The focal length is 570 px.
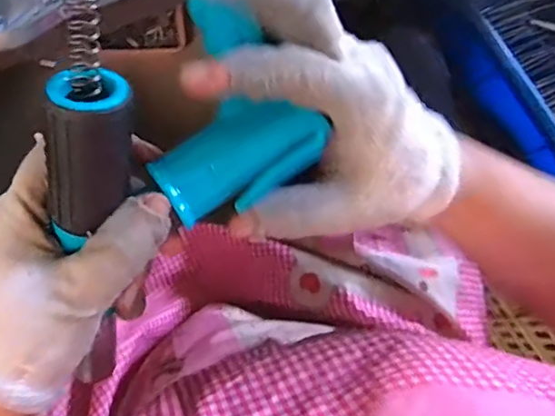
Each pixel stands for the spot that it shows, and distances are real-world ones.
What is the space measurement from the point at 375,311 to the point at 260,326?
0.303ft

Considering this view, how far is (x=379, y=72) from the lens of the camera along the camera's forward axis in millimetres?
253

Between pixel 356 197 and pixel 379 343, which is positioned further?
pixel 379 343

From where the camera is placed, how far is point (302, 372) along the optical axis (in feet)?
0.988

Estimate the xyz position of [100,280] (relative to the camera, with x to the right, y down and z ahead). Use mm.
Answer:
(-69, 28, 215)

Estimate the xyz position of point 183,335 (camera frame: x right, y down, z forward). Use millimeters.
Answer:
(-80, 101, 468)

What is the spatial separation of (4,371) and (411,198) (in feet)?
0.614

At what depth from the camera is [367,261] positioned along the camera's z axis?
1.640ft

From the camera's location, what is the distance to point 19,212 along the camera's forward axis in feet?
0.719

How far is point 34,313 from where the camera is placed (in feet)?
0.705

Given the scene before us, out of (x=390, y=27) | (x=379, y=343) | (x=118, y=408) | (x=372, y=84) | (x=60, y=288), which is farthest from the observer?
(x=390, y=27)

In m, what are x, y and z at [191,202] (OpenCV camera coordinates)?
(-0.036, -0.003, 0.230)

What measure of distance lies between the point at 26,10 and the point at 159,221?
0.185 m

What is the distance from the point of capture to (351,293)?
19.51 inches

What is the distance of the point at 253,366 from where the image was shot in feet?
1.004

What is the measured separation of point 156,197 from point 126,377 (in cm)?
28.4

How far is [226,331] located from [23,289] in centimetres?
25.6

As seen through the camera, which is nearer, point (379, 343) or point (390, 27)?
point (379, 343)

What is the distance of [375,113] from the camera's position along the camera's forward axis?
0.810 ft

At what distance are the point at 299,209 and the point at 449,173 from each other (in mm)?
79

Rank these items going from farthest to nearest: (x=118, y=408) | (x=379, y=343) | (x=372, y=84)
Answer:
(x=118, y=408), (x=379, y=343), (x=372, y=84)

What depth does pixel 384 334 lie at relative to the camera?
1.031 ft
